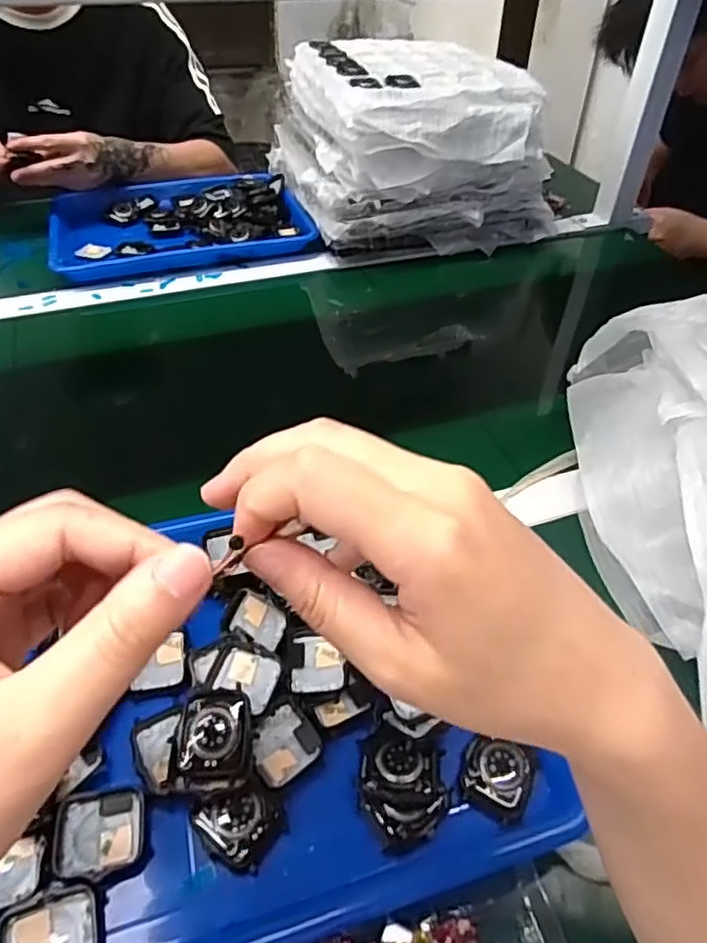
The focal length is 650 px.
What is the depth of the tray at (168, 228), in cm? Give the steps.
Edge pixels: (47, 244), (309, 214)
Actual size ≈ 35.1 cm
Size in the image = √((309 − 47)² + (244 − 214)²) = 264 px
Depth = focal length × actual size / size in the image = 650 × 35.1 / 264 = 86.4 cm
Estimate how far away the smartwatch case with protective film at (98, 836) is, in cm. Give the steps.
Edge pixels: (98, 795), (98, 882)
Actual size ≈ 4.3 cm
Size in the image = 882 − 795 = 87 px
Depth = focal length × actual size / size in the image = 650 × 4.3 / 87 = 32.1 cm
